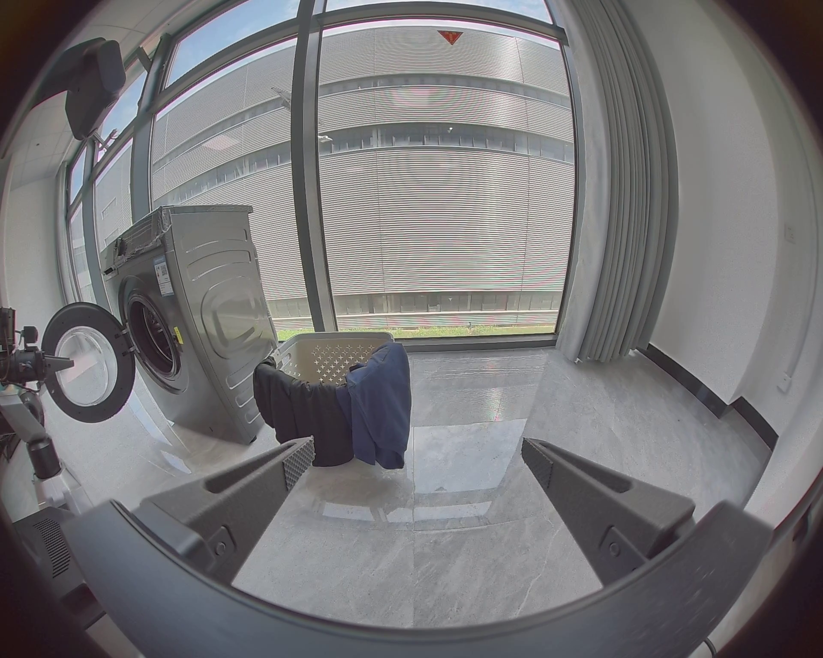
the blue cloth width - 7 inches
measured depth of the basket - 31 inches
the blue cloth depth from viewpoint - 20 inches
